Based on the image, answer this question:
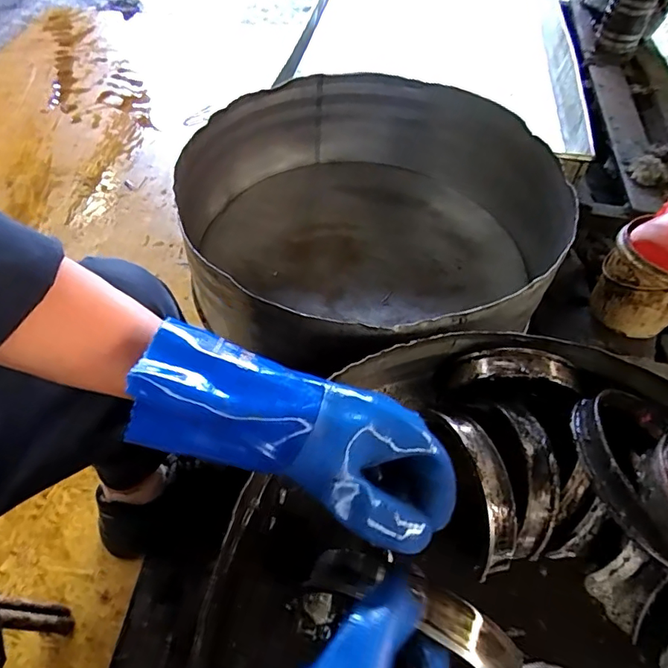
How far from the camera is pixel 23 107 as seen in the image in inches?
54.93

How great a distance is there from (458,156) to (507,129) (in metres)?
0.124

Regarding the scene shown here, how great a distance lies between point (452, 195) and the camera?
3.253 feet

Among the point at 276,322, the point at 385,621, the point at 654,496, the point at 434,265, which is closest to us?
the point at 385,621

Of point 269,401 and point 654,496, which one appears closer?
point 269,401

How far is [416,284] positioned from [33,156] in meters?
1.086

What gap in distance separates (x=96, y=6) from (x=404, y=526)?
2261mm

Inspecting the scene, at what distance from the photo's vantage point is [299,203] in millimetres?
996

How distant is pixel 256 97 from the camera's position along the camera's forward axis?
84.1 centimetres

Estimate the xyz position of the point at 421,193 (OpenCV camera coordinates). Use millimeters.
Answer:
(177, -286, 1006)

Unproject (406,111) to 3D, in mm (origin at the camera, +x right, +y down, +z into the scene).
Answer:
(139, -430, 944)

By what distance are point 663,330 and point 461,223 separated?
0.446 meters

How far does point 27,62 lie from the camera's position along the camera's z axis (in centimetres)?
153.0

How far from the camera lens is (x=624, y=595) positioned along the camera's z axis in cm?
47.8

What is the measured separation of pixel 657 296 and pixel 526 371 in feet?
1.657

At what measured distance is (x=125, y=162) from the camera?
51.50 inches

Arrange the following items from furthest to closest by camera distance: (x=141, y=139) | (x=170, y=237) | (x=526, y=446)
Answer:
(x=141, y=139)
(x=170, y=237)
(x=526, y=446)

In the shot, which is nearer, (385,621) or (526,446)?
(385,621)

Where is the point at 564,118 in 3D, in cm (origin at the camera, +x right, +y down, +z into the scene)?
(55.8, -52.3, 120.8)

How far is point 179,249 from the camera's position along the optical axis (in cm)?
114.4

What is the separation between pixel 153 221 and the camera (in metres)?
1.200

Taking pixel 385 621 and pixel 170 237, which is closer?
pixel 385 621

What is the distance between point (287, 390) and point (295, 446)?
0.038 metres
